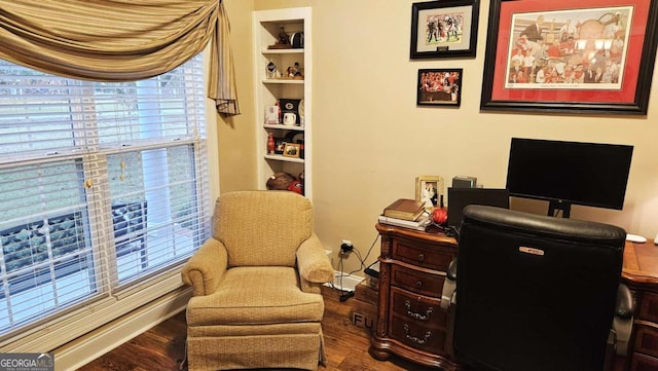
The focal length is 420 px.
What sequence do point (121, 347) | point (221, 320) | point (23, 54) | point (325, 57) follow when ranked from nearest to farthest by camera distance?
point (23, 54)
point (221, 320)
point (121, 347)
point (325, 57)

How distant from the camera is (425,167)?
266 centimetres

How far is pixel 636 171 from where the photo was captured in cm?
210

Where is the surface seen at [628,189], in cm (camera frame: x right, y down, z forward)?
(151, 2, 213)

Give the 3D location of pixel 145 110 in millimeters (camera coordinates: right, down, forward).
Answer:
(-1068, -437, 2463)

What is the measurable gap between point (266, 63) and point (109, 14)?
1.26m

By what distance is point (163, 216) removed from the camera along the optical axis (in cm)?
267

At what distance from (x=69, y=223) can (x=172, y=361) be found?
2.99ft

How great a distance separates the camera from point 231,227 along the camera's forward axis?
255 centimetres

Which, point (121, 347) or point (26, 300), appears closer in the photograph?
point (26, 300)

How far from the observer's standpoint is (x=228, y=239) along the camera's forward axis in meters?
2.53

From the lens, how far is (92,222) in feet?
7.30

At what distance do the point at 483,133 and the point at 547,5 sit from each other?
71 cm

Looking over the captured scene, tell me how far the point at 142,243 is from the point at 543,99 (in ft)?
7.95

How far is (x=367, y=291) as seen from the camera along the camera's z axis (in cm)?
257

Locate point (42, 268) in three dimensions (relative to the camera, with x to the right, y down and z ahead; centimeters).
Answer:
(-139, 40, 206)

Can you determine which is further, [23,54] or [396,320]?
[396,320]

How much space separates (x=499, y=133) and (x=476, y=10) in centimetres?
69

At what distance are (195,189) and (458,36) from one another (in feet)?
6.25

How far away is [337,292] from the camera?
3133 millimetres

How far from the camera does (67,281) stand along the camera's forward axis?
85.9 inches

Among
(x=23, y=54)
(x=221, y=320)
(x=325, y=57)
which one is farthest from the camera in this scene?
(x=325, y=57)

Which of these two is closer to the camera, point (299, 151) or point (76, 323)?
point (76, 323)
